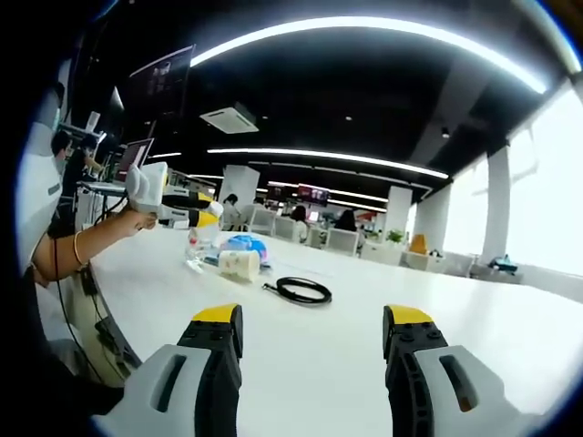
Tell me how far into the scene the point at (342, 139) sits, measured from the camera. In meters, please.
4.149m.
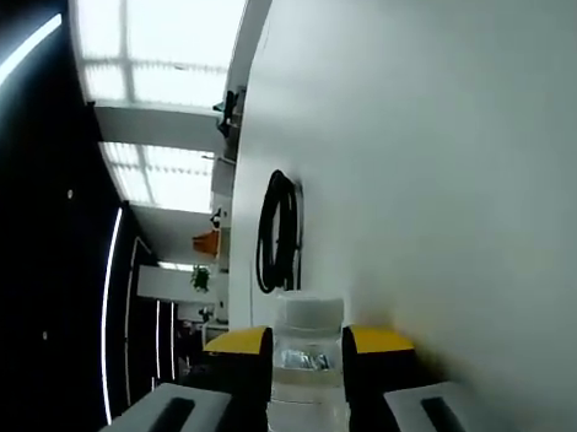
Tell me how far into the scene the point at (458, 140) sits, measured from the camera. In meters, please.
0.082m.
